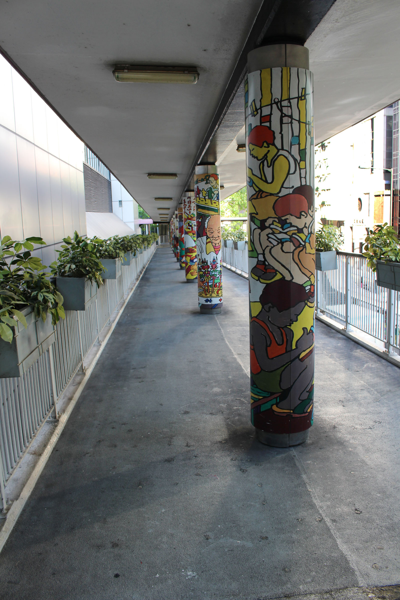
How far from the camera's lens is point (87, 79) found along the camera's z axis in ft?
16.8

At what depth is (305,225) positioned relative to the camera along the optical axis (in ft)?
13.2

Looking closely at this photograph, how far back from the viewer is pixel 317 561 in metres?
2.83

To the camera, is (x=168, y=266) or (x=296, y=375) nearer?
(x=296, y=375)

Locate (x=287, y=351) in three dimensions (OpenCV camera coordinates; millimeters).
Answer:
(846, 499, 4168)

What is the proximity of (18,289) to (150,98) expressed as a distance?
3779 mm

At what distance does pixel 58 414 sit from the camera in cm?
511

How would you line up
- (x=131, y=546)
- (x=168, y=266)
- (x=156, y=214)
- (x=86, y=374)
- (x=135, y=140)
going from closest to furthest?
1. (x=131, y=546)
2. (x=86, y=374)
3. (x=135, y=140)
4. (x=168, y=266)
5. (x=156, y=214)

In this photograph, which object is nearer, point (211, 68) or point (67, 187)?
point (211, 68)

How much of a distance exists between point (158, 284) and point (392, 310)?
12619mm

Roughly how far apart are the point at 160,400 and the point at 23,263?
2.71 metres

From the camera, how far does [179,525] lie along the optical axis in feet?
10.6

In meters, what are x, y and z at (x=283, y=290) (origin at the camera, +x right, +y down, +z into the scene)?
(0.79, -0.09, 4.08)

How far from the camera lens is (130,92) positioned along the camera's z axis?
18.8 ft

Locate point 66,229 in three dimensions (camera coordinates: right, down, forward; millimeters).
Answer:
(-2851, -1496, 9164)

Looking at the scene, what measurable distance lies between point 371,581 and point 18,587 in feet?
7.25

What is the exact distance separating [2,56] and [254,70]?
3660 mm

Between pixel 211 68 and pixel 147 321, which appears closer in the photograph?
pixel 211 68

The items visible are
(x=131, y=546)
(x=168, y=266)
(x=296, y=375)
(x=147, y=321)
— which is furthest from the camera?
(x=168, y=266)

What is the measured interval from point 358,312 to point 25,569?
679 centimetres

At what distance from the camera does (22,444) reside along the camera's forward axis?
3.95 metres

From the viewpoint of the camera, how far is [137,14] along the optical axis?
3.62 meters

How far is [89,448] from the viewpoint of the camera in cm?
445
